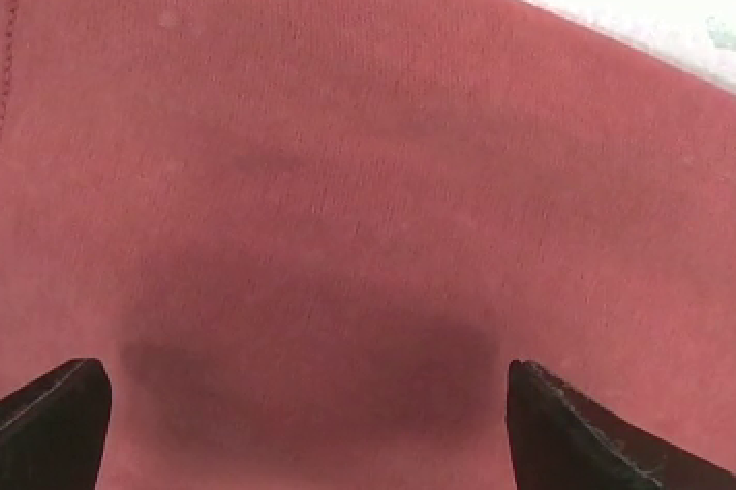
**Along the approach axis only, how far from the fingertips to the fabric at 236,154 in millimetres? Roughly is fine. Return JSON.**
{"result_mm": 37}

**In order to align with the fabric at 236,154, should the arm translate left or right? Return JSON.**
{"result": "left"}

